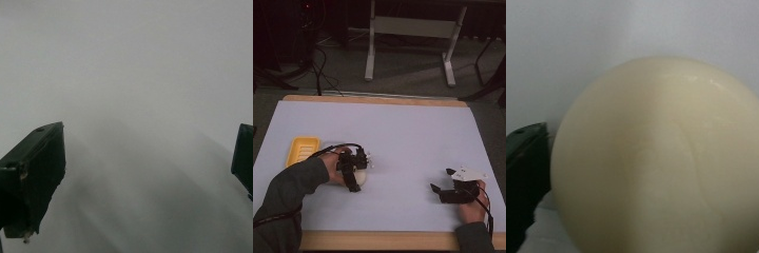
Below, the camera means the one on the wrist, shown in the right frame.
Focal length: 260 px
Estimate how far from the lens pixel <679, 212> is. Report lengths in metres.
About 0.065 m
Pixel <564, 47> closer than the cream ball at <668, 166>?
No
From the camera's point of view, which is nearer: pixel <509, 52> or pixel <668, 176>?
Pixel <668, 176>
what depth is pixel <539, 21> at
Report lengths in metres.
About 0.098 m
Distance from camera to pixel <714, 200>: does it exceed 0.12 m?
No
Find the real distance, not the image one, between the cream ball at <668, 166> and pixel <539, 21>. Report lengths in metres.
About 0.075 m
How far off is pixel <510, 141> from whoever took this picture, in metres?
About 0.077 m
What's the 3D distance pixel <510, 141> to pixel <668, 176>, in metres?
About 0.049 m
